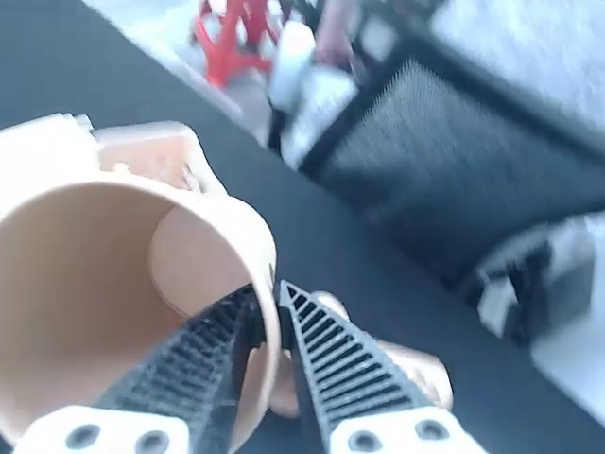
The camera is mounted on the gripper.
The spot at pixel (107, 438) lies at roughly 73 millimetres from the camera.
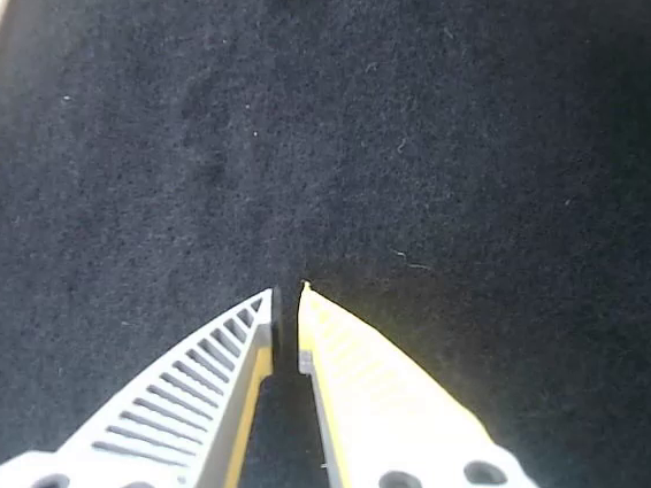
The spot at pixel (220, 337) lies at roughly 113 millimetres from the camera.
